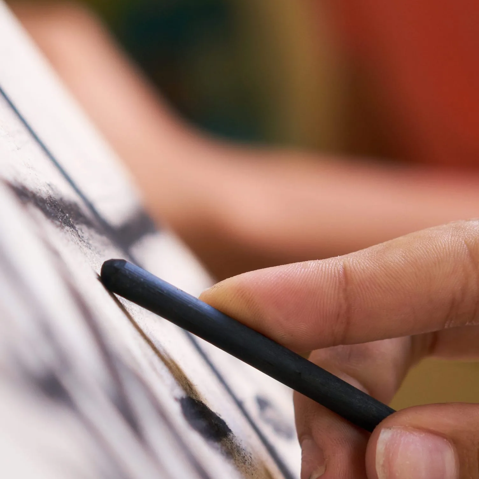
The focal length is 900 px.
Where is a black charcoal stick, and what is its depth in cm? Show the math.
Position in the image: (242, 342)
Edge pixels: (102, 266), (381, 420)
Apparent size = sqrt((381 - 102)^2 + (420 - 266)^2) = 319 px
Actual size ≈ 5.5 cm
Distance = focal length * actual size / apparent size = 900 * 5.5 / 319 = 15.5 cm
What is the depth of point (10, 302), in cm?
13.0
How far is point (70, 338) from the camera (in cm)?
13.7
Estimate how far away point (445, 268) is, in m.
0.176
